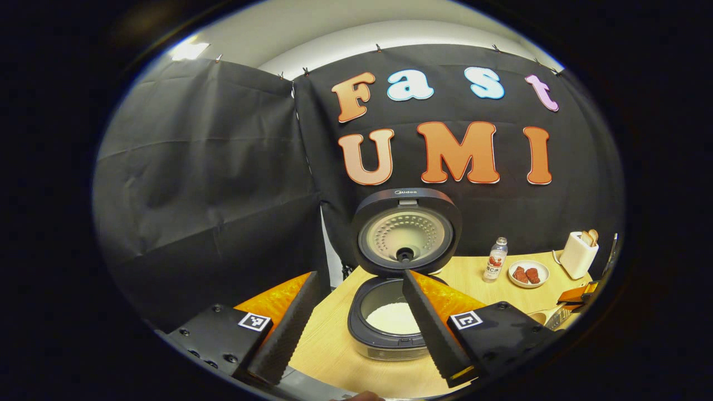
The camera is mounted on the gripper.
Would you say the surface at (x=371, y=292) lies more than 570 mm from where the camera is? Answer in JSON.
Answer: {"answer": false}
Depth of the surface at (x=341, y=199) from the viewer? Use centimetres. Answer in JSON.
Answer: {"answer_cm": 120.8}
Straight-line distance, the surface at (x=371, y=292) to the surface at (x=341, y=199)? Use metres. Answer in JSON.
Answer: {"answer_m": 0.884}
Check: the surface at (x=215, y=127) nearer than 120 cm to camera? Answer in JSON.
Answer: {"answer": true}
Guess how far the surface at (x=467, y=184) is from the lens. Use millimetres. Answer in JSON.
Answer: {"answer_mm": 684}
